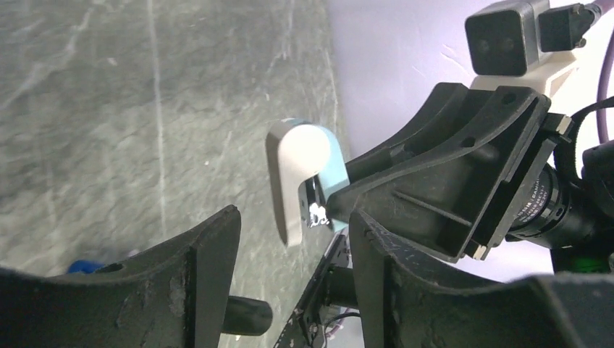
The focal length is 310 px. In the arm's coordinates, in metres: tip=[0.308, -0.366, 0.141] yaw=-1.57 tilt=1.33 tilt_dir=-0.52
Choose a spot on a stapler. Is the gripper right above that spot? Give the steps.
Stapler: at (308, 172)
Spot straight below the gripper: (290, 212)
Gap right in the image ≈ -0.002 m
Gap up in the image ≈ 0.019 m
Image right, in the arm's axes = (cos(yaw), sin(yaw)) = (cos(-1.57), sin(-1.57)) = (0.001, -1.000)
Image up, in the arm's axes = (-sin(yaw), cos(yaw)) = (1.000, 0.001)
Move = gap right × image right + gap up × image up = -0.002 × (0.001, -1.000) + 0.019 × (1.000, 0.001) = (0.019, 0.002) m
Goal = tip + move = (0.308, -0.366) + (0.019, 0.002) = (0.327, -0.364) m
Length of the move = √(0.019² + 0.002²) = 0.019 m
Lined up (within 0.02 m)? 0.019 < 0.02, so yes
